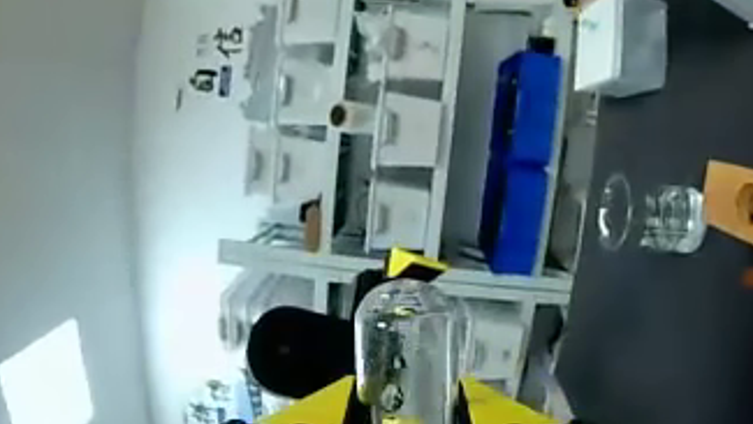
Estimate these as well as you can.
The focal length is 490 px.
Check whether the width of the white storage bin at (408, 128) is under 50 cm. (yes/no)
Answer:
Yes.
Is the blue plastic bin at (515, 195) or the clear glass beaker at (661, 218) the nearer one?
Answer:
clear glass beaker
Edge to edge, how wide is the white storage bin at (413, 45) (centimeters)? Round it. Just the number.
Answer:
24
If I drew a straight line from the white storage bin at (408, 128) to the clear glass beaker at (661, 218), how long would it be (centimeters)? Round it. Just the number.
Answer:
142
